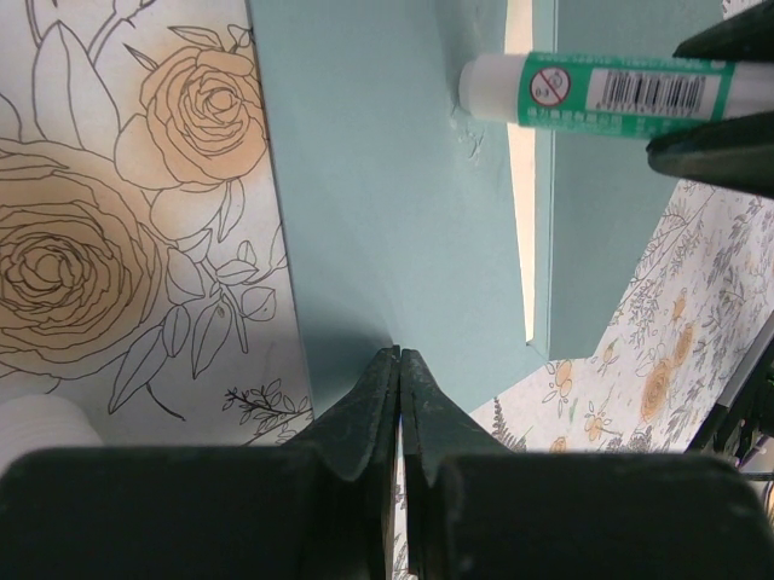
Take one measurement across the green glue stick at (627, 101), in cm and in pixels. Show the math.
Physical size ~ 1.8 cm
Opposite edges: (626, 137), (630, 58)
Size in the image = sqrt((630 - 626)**2 + (137 - 58)**2) = 79 px
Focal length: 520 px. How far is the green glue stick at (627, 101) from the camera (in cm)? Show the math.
Depth = focal length * physical size / size in the image = 520 * 1.8 / 79 = 11.8 cm
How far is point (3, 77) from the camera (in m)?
0.081
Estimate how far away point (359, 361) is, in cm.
14.6
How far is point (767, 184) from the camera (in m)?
0.117
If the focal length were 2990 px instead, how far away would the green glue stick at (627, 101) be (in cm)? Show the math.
Depth = focal length * physical size / size in the image = 2990 * 1.8 / 79 = 68.1 cm
